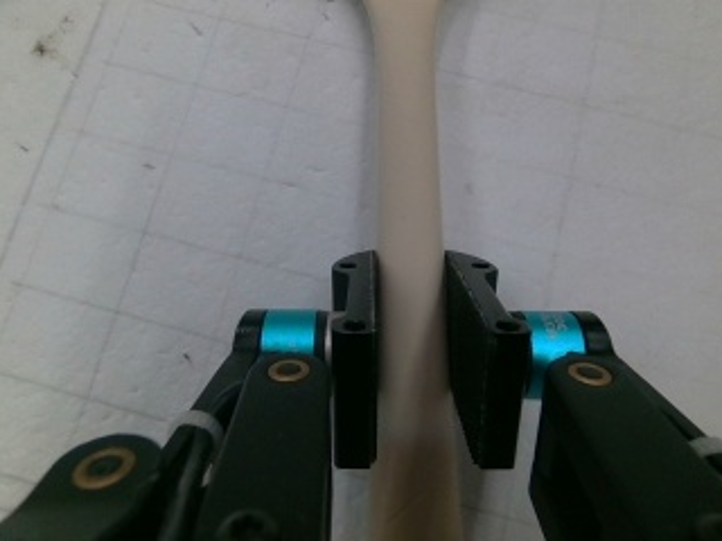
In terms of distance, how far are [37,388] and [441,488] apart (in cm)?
9.2

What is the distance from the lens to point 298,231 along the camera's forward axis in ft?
0.387

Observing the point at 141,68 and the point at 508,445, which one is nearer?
the point at 508,445

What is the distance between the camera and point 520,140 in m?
0.122

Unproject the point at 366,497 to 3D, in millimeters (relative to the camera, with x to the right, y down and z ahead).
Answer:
(1, 47, 101)

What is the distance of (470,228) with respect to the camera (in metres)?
0.118

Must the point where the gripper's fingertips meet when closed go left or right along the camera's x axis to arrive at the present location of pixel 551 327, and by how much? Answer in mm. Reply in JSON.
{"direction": "right", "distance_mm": 19}

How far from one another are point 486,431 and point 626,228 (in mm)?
72

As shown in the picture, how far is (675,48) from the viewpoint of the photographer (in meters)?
0.126

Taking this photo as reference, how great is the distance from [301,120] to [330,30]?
1.04 inches

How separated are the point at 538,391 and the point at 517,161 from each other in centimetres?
6.6

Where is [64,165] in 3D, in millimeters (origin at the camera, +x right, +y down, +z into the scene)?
(-74, -26, 121)

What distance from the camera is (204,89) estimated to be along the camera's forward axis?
4.91 inches

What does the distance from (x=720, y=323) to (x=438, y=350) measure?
7.4 centimetres

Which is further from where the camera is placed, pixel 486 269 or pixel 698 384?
pixel 698 384

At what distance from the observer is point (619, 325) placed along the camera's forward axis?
113 mm

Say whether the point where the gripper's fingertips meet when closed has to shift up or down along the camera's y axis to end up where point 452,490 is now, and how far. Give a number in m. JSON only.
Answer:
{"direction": "down", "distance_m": 0.032}

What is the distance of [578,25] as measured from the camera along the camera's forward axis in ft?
0.419

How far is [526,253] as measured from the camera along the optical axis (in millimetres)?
117

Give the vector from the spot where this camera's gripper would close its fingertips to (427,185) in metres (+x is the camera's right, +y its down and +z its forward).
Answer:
(0.003, -0.024, -0.015)

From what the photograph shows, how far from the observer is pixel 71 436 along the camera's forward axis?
109mm

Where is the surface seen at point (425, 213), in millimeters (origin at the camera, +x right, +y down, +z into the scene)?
(13, -11, 96)

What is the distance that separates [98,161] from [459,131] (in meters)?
0.090

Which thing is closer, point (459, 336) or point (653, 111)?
point (459, 336)

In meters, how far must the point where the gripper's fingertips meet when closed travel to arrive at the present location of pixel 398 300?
0.023
